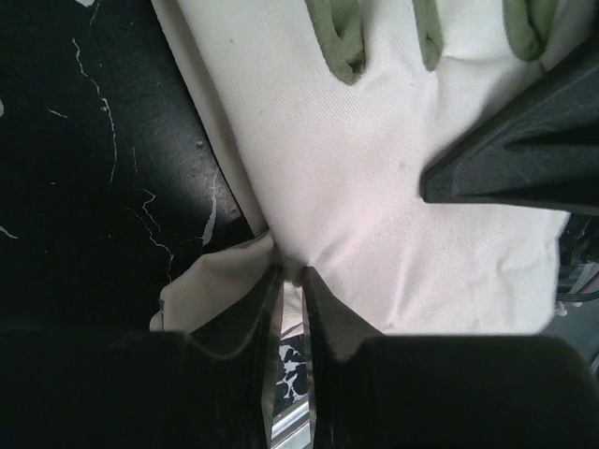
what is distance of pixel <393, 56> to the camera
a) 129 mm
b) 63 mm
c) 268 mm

a

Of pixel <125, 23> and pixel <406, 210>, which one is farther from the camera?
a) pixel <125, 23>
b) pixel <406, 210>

b

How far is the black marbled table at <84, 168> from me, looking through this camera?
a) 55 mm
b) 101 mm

b

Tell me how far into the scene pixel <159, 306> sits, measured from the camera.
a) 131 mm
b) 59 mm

a

